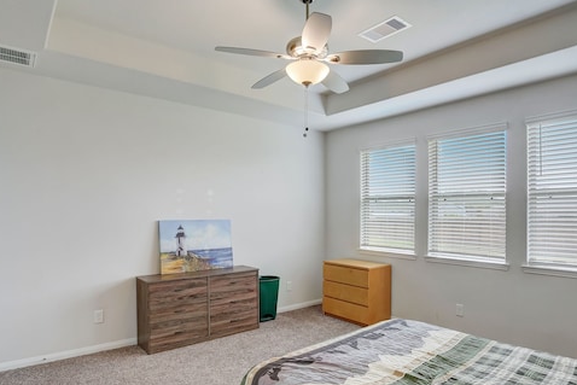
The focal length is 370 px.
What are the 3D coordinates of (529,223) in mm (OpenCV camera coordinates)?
(2372, 313, 3629)

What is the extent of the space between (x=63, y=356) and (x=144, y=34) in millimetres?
3078

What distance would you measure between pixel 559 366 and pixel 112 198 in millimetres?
3919

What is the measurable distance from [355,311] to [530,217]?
2.21 m

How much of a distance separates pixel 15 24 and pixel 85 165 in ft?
4.70

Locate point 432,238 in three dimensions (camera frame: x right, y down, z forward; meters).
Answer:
(1.74, 0.56, 4.45)

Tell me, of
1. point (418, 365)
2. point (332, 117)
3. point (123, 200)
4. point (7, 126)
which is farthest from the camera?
point (332, 117)

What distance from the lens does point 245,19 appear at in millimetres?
3068

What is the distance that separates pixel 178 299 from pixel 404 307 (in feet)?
9.02

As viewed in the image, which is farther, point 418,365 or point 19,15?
point 19,15

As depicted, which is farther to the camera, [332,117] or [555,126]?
[332,117]

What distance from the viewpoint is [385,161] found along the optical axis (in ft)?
16.5

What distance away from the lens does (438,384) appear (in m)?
1.79

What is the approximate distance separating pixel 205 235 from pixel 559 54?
3.84 metres

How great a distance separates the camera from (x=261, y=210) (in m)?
5.06

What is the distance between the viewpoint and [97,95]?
3.83 m

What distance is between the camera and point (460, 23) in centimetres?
309

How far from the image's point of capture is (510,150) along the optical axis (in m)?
3.79

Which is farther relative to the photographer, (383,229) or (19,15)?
(383,229)

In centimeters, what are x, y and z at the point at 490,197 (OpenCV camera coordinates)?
(216, 6, 395)

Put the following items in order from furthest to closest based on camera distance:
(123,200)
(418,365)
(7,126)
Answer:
(123,200) > (7,126) > (418,365)

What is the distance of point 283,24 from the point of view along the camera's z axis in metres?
3.13

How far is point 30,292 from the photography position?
3.39 m
